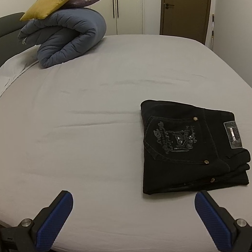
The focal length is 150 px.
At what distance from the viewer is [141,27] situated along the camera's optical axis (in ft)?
7.410

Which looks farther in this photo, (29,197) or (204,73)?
(204,73)

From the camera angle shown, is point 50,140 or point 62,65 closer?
point 50,140

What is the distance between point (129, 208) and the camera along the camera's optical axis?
25.1 cm

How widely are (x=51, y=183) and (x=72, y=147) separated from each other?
109mm

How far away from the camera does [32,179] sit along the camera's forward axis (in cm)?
30.2

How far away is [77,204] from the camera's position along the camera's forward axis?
25.7 centimetres

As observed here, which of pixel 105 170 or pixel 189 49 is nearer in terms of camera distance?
pixel 105 170

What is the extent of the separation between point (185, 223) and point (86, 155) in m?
0.271

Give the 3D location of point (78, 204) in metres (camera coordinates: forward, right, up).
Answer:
(0.257, -0.098, -0.156)

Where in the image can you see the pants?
(191, 149)

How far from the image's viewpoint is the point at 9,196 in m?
0.264

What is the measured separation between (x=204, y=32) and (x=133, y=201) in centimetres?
313.4

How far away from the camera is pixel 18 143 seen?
14.94 inches

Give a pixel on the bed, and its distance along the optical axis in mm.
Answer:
(84,130), 410 mm

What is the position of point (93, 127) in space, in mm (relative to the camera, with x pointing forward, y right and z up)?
(415, -92, -4)

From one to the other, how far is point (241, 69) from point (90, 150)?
231.0 centimetres

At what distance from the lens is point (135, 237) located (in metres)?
0.210

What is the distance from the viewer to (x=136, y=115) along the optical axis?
17.84 inches
